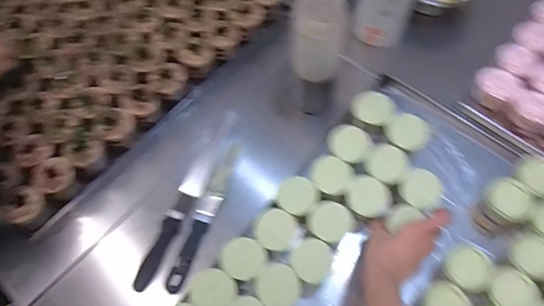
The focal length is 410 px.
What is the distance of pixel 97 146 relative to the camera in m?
0.644

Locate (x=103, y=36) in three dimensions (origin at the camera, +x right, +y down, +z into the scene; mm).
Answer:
(-299, -205, 740)

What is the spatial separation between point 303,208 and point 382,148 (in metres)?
0.150

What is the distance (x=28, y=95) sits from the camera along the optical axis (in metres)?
0.696

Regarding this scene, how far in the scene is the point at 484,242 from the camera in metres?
0.595

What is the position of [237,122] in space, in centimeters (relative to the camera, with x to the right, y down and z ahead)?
(-5.8, -4.9, 68.8)

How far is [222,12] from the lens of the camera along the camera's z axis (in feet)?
2.437

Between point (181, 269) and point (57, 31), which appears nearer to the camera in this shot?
point (181, 269)

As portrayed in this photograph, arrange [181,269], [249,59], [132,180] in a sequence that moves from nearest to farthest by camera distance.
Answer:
[181,269], [132,180], [249,59]

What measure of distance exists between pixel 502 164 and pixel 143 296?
0.598 metres

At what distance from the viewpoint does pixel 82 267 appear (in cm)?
61.8

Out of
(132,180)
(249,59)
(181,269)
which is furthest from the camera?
(249,59)

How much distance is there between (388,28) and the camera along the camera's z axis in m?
0.744

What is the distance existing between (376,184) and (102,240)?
0.427m

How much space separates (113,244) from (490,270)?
0.540 meters

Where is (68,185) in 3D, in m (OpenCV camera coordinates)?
(-0.313, 0.051, 0.631)

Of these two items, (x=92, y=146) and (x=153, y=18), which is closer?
(x=92, y=146)

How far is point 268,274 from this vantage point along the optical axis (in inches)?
21.20

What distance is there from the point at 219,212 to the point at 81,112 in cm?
28.4

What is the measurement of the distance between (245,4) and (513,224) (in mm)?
554

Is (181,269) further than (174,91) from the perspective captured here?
No

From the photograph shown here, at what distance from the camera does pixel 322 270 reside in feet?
1.824

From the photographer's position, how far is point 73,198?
0.645 m
